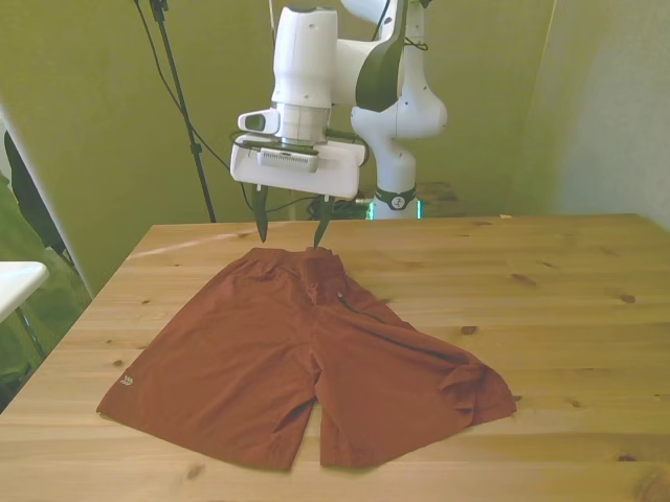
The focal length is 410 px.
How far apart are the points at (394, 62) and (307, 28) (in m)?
0.140
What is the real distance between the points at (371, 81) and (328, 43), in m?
0.085
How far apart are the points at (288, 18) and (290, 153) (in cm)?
17.3
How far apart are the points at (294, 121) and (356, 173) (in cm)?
11.7
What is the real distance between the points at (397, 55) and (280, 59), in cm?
17.6
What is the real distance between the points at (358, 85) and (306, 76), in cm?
9.4
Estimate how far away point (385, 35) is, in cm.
63.6
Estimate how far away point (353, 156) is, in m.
0.603
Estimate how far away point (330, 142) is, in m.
0.614
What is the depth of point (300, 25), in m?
0.528
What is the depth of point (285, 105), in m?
0.566
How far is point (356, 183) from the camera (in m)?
0.619
